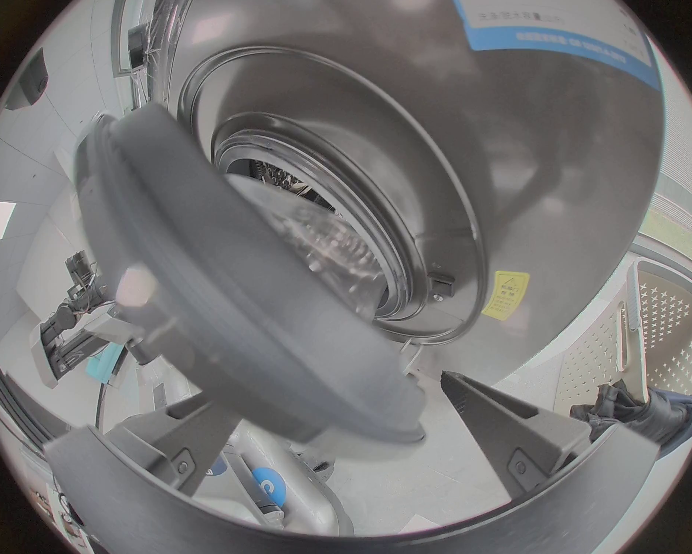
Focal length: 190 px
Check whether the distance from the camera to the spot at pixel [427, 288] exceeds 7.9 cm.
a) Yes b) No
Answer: a
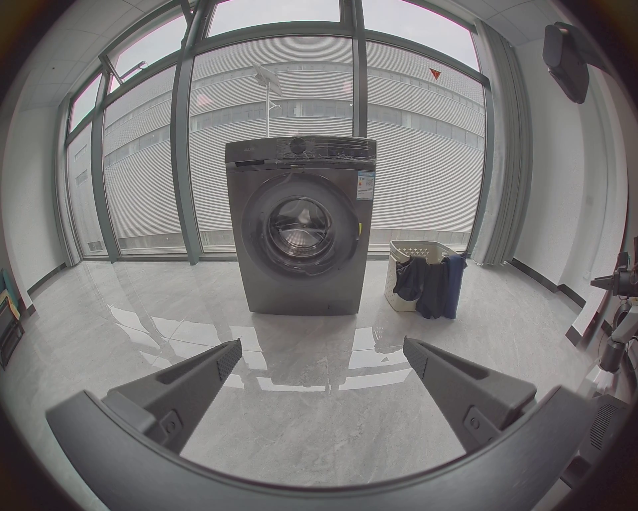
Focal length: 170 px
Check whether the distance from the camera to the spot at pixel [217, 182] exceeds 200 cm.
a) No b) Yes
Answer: a
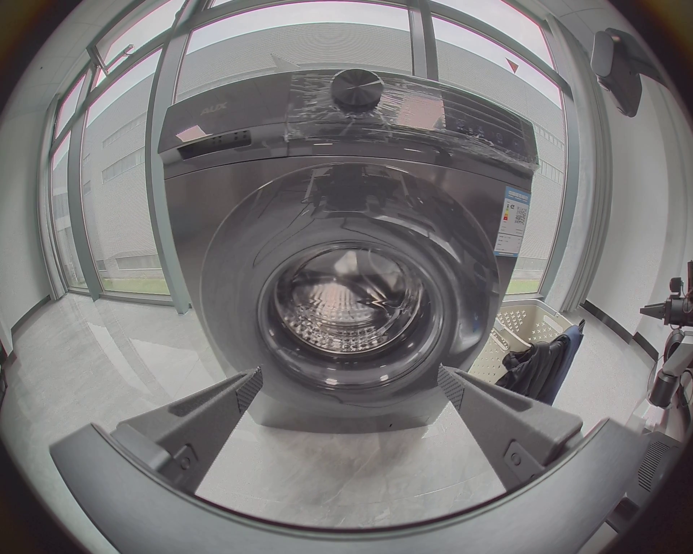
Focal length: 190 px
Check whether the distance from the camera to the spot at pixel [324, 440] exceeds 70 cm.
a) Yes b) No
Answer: b
